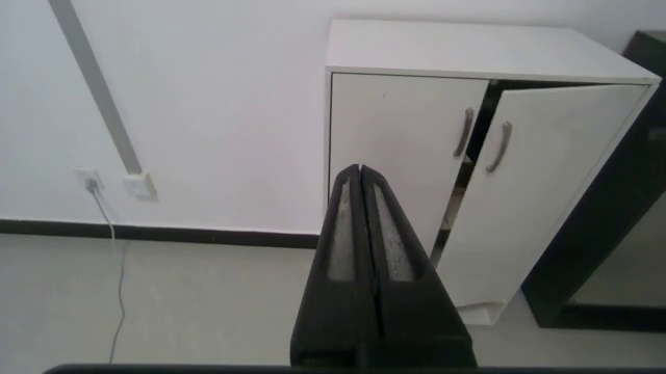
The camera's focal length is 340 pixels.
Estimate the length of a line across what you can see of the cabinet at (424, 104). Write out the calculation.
Real size ≈ 53.4 cm
Edges: (330, 40), (573, 206)
Size in pixels = √((573 - 330)² + (206 - 40)²) = 294 px
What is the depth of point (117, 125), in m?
0.83
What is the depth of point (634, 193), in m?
0.66
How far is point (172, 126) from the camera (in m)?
0.84
